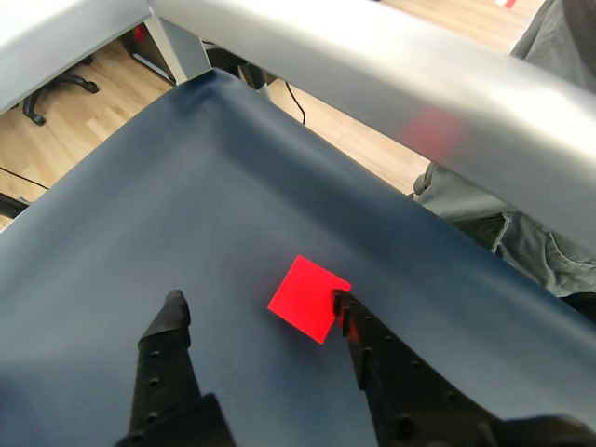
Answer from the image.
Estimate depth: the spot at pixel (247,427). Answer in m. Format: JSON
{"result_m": 0.15}
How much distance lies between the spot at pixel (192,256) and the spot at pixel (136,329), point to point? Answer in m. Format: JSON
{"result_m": 0.07}
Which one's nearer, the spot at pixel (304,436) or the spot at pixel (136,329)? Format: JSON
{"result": "spot at pixel (304,436)"}
